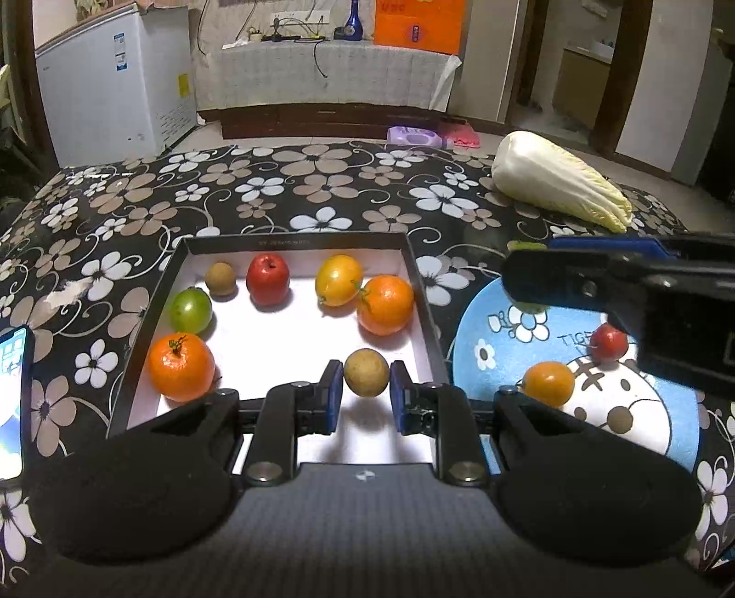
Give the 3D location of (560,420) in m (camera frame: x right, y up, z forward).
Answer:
(0.050, -0.034, 0.074)

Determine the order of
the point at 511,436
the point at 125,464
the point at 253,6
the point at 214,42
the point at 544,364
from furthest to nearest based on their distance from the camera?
1. the point at 214,42
2. the point at 253,6
3. the point at 544,364
4. the point at 511,436
5. the point at 125,464

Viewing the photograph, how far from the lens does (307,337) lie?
0.23 metres

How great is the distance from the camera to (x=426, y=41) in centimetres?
129.4

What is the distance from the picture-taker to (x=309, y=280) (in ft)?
0.88

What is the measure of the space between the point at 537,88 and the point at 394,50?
2.27 metres

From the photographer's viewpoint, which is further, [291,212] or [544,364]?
[291,212]

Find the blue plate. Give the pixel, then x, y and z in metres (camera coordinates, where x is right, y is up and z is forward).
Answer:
(496, 350), at (0.089, -0.042, 0.221)

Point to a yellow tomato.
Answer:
[339,286]

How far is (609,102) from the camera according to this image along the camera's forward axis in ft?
6.14

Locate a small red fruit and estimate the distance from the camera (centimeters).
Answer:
(607,342), 20.3 centimeters

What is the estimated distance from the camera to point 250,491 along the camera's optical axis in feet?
0.17

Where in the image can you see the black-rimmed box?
(294, 242)

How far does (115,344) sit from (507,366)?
0.29 m

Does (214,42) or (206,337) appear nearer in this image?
(206,337)

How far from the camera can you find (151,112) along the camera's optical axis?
1284 mm

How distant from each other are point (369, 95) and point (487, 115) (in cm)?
88.4

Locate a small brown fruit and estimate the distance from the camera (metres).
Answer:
[366, 371], 0.144 metres

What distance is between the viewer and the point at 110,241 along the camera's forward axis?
11.63 inches

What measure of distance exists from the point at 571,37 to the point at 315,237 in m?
3.74

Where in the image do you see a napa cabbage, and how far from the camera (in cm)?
(558,186), 34.3 cm

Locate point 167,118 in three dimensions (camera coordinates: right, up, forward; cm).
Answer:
(-107.2, 91.8, 145.4)

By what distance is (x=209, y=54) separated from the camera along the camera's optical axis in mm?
1272
